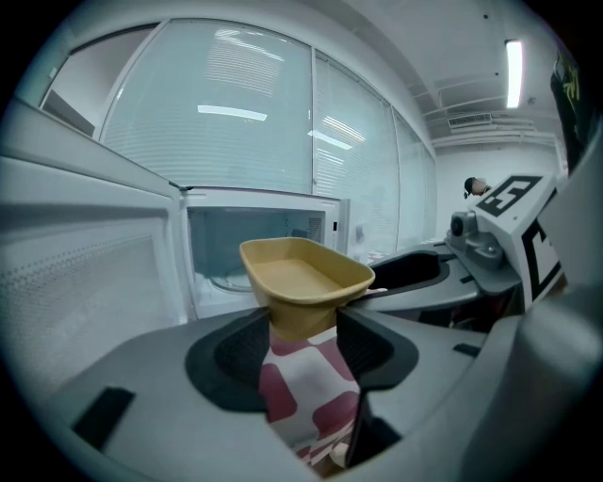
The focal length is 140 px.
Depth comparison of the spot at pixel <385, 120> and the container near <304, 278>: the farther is the spot at pixel <385, 120>.
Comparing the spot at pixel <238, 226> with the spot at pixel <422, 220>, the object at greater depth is the spot at pixel <422, 220>.
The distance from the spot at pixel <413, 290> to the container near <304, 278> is 4.2 inches.
